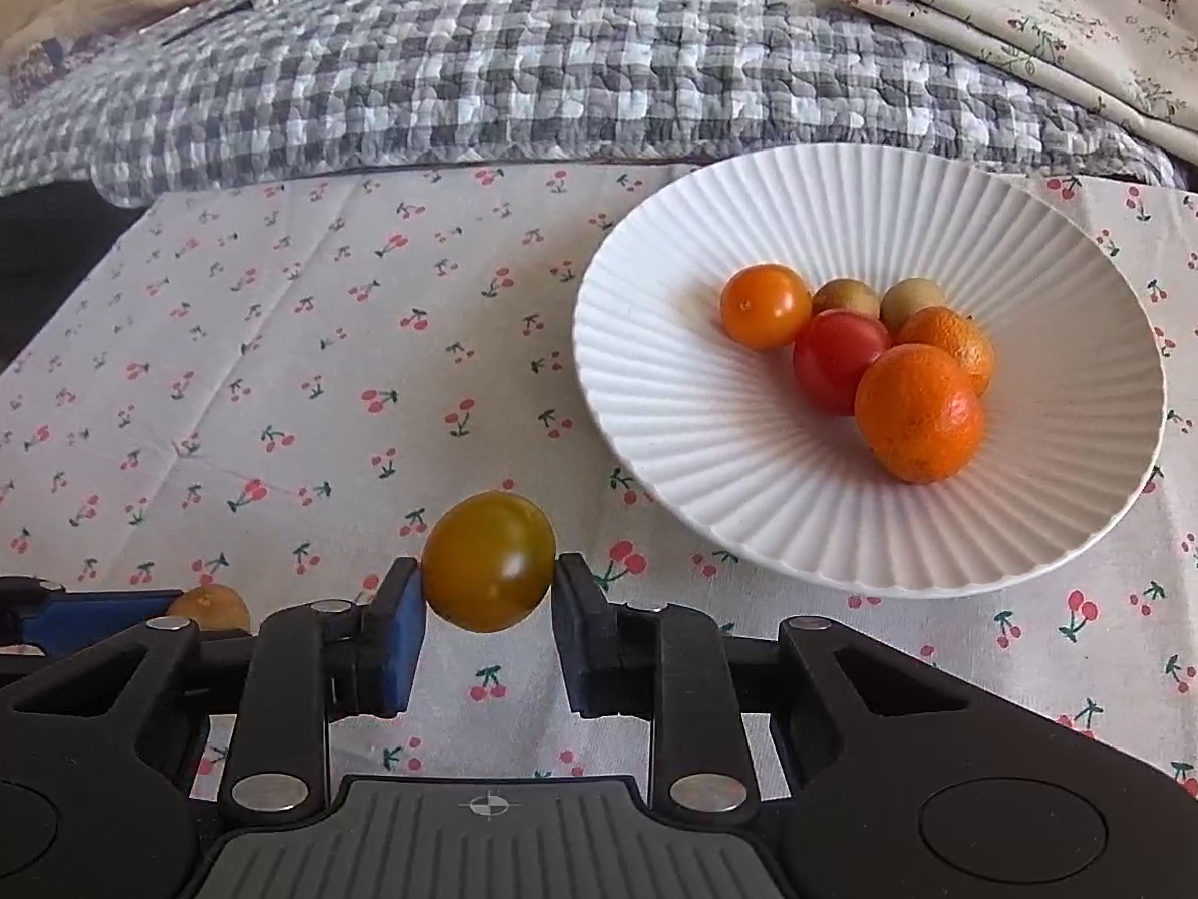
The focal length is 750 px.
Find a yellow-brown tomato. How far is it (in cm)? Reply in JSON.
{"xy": [491, 561], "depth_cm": 13.3}
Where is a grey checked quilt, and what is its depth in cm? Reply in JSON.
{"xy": [541, 42], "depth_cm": 40.3}
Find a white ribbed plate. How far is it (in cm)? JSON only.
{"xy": [691, 433], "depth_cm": 23.0}
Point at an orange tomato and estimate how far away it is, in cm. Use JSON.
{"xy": [764, 305], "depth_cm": 24.5}
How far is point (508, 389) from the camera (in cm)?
29.6
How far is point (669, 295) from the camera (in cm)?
27.4
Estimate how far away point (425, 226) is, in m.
0.394
